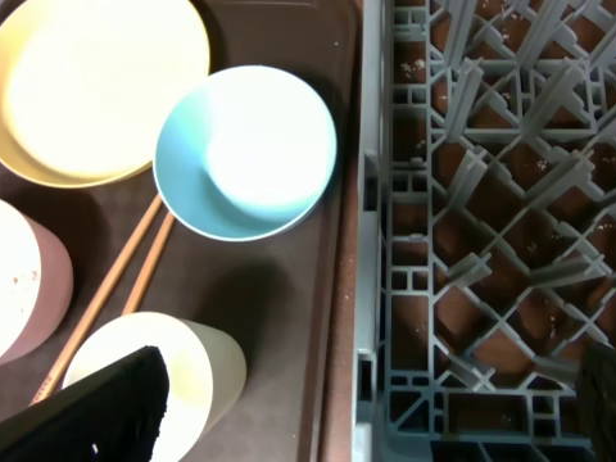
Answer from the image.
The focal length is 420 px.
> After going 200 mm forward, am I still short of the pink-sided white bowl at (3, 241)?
No
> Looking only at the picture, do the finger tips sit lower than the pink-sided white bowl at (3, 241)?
Yes
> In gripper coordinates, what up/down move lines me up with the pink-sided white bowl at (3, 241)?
51 mm down
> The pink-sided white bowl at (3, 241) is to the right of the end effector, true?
No
